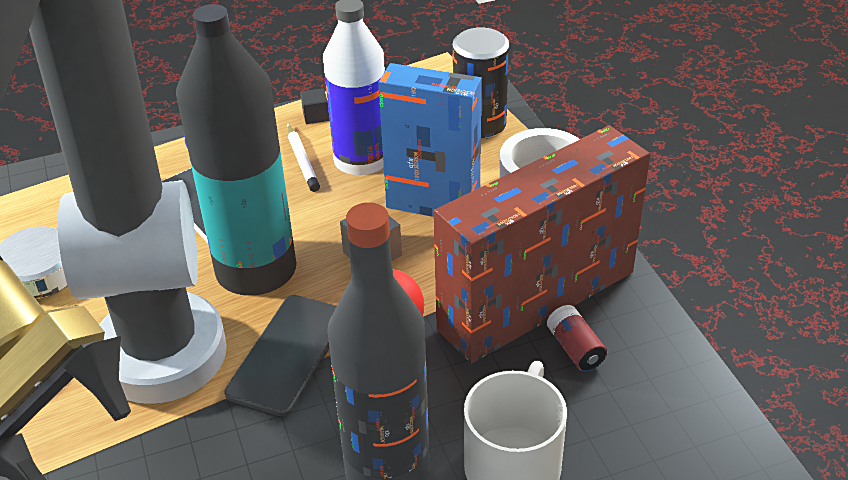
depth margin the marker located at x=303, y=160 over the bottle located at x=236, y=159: 0.27 metres
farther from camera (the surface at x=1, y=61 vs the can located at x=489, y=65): the can located at x=489, y=65
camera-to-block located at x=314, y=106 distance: 1.34 metres
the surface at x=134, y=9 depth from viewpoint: 3.13 metres
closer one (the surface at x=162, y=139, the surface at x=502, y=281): the surface at x=502, y=281
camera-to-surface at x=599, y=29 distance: 2.99 metres
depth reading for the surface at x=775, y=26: 2.98 metres
